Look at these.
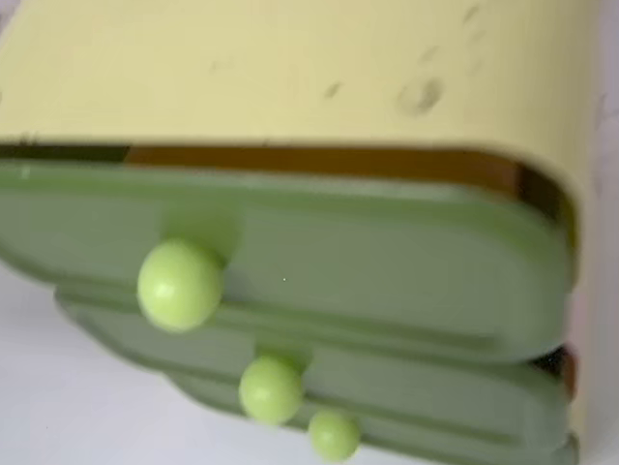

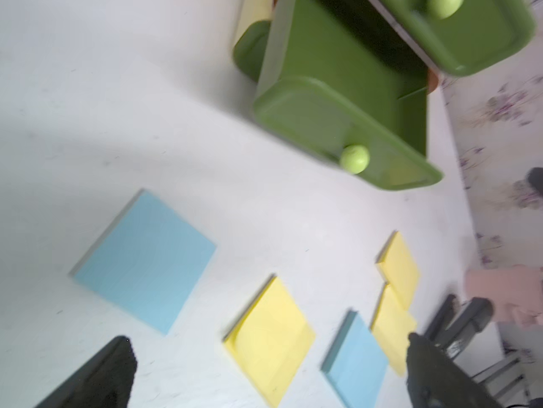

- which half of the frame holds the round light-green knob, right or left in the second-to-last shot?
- Left
